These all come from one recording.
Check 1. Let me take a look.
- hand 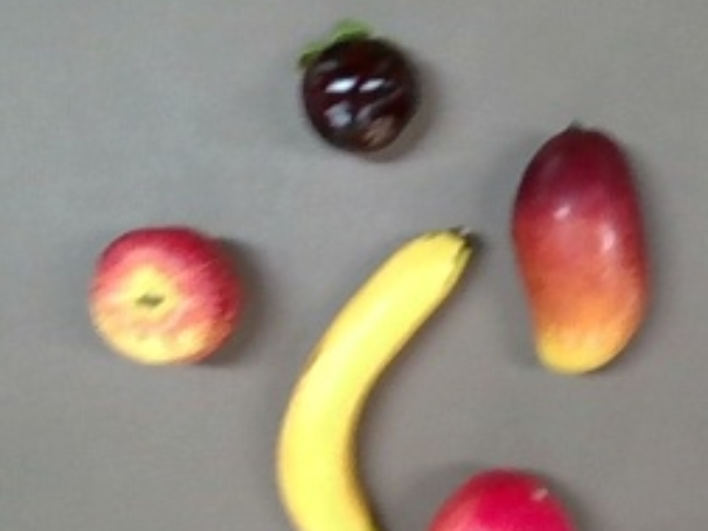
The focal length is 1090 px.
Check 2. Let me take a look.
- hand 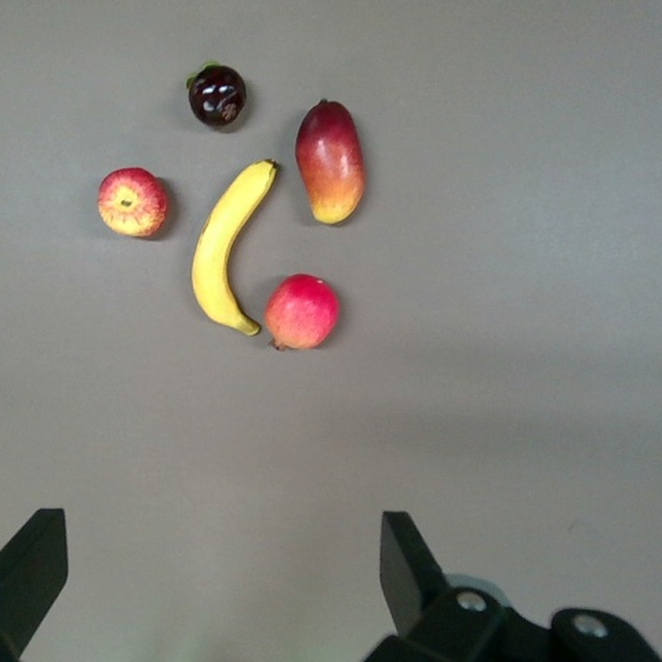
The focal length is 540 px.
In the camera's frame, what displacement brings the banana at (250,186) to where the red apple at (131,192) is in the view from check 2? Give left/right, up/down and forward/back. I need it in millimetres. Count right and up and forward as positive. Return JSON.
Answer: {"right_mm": -121, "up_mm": -10, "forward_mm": -17}
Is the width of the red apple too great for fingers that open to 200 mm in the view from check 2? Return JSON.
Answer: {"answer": false}
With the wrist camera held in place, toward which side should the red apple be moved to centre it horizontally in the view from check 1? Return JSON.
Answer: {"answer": "right"}
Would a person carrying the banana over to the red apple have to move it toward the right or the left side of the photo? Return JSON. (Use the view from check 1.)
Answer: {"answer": "left"}
